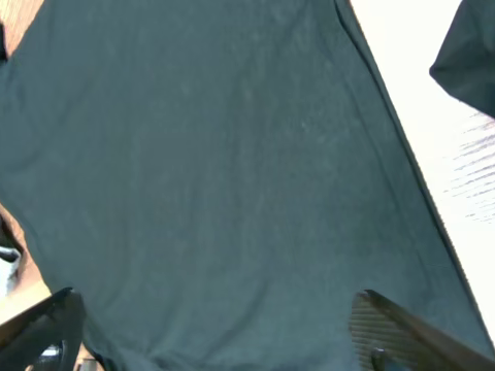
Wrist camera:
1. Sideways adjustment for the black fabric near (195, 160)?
2.1 cm left
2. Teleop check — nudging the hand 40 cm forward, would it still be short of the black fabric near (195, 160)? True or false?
false
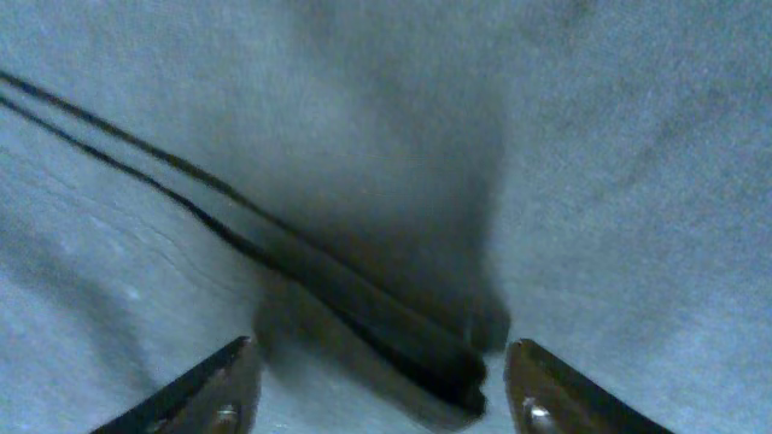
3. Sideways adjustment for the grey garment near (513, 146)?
2.7 cm right
